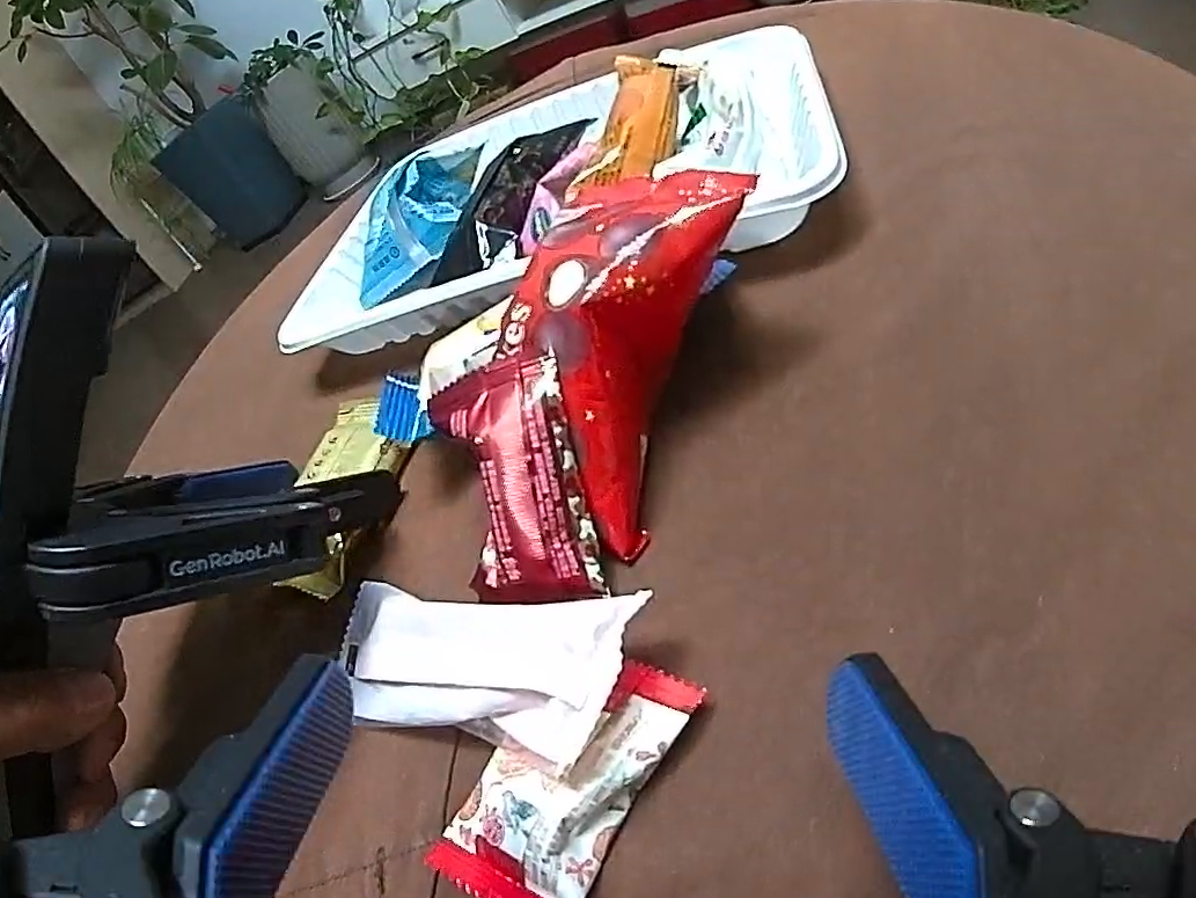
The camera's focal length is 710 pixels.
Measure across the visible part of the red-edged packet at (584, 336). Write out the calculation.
Real size ≈ 5.1 cm
Edges: (507, 313), (672, 363)
Apparent size = √((672 - 507)² + (363 - 313)²) = 172 px
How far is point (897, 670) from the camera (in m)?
0.139
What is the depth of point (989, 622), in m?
0.135
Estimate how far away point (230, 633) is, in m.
0.257
